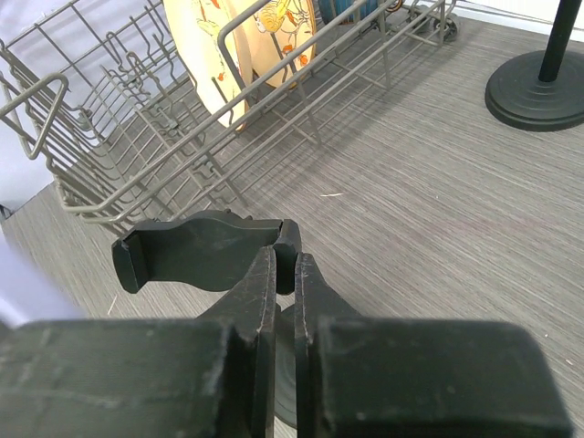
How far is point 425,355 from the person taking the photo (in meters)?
0.03

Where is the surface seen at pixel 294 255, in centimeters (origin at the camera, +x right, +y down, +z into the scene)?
(0.0, 1.5, 14.1)

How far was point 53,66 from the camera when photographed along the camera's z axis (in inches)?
22.72

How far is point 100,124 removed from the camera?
2.049 feet

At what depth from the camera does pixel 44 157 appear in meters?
0.64

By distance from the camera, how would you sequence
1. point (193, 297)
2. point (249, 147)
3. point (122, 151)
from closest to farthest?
point (193, 297) < point (249, 147) < point (122, 151)

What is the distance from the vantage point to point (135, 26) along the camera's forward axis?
0.61m

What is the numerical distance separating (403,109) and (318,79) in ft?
0.47

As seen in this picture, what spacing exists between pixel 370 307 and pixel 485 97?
27.6 centimetres

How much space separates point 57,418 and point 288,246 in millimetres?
114

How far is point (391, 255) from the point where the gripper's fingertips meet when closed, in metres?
0.22

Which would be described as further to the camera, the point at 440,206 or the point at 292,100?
the point at 292,100

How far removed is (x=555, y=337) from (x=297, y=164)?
309mm

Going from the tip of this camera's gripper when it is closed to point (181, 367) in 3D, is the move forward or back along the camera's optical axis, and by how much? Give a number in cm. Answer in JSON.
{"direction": "back", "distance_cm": 11.6}

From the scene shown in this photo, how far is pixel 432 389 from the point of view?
30 mm

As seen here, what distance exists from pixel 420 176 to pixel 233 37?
235 millimetres

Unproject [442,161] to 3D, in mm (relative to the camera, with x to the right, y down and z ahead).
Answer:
(161, -61, 385)

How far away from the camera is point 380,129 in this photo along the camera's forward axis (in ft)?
1.43

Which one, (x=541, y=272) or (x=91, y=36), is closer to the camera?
(x=541, y=272)

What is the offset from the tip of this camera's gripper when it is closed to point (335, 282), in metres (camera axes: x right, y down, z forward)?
(0.044, 0.045, 0.203)

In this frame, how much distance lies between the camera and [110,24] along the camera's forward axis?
0.60 metres

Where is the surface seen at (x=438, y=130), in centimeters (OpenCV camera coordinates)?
(16.6, -10.0, 40.8)

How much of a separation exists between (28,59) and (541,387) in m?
0.73

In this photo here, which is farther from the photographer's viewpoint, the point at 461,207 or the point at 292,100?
the point at 292,100

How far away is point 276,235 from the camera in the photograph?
151mm

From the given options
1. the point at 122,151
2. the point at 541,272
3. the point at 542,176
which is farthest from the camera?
the point at 122,151

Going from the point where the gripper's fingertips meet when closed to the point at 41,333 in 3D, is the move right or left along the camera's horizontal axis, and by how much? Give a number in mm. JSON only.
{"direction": "left", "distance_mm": 21}
